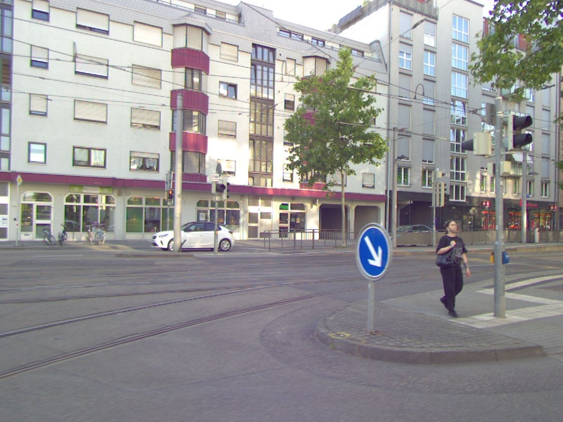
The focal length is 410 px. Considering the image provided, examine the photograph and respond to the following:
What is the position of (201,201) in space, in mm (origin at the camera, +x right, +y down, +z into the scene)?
(-5752, -669, 29496)

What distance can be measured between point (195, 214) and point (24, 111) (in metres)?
12.1

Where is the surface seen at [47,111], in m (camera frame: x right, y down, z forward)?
(-14.15, -5.77, 24.49)

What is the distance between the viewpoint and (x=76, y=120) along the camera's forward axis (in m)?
25.3

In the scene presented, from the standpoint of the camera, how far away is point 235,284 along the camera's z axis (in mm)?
9038

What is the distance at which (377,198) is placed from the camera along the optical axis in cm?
3799

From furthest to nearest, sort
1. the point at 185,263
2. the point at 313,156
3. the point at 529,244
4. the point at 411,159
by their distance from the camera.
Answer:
the point at 411,159 → the point at 529,244 → the point at 313,156 → the point at 185,263

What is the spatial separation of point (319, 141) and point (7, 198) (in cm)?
1822

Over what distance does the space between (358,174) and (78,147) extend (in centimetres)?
2258

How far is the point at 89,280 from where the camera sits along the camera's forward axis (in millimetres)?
8909

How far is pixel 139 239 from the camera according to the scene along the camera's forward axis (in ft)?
80.5

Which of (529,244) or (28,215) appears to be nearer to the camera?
(529,244)

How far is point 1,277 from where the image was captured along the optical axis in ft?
29.3

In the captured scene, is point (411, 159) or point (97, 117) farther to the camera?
point (411, 159)

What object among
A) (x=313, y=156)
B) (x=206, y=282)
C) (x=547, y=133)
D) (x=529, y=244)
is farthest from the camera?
(x=547, y=133)

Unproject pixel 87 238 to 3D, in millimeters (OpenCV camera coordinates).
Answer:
(-10857, 1471, 22678)

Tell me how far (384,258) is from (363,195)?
3160cm

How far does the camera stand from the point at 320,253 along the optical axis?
1719 cm

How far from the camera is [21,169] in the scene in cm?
2283

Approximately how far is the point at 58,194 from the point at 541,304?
83.1 feet

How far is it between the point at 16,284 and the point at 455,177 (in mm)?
42767

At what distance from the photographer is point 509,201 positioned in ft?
158

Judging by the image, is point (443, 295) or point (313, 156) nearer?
point (443, 295)
